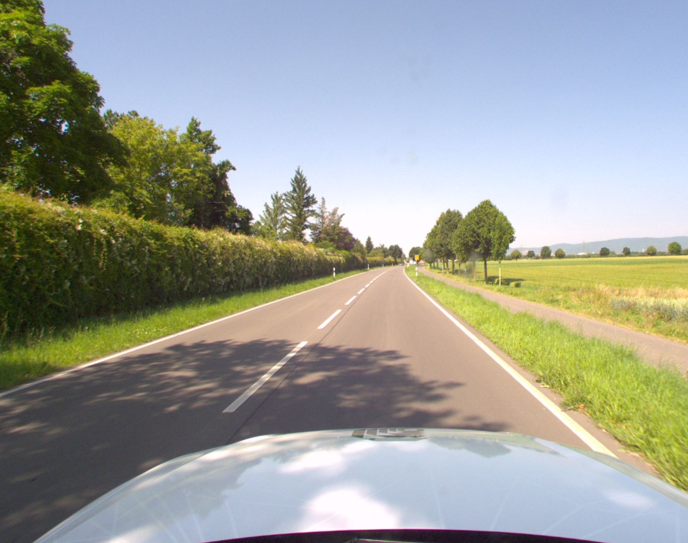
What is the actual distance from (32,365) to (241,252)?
15549 millimetres

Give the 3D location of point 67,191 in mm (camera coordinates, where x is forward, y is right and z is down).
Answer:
(16607, -9730, -2811)

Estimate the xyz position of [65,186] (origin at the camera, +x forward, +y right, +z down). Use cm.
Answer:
(1615, -954, -293)

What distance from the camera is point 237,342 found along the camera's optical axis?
361 inches

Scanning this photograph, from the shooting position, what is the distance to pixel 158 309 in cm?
1427

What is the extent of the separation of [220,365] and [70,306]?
606cm

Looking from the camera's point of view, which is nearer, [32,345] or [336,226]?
[32,345]

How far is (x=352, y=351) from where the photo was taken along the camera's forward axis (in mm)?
7774

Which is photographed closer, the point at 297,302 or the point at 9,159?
the point at 9,159

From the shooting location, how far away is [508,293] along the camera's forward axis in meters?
28.4

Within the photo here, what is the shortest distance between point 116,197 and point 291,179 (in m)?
57.5

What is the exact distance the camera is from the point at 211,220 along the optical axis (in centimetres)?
3235

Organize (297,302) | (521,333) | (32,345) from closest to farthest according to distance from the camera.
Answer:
(521,333) → (32,345) → (297,302)

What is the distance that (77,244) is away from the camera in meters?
11.4

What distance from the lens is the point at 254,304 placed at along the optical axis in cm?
1731

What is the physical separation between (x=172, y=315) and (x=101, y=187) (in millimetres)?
7640

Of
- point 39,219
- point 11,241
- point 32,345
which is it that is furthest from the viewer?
point 39,219

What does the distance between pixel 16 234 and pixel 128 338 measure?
3018 mm

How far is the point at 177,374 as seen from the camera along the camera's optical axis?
22.3ft

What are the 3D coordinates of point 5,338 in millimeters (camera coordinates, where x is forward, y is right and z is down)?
(9476, -6659, 1300)

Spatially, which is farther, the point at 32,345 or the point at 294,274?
the point at 294,274

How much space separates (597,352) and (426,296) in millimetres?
13320

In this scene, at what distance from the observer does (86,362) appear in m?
7.81
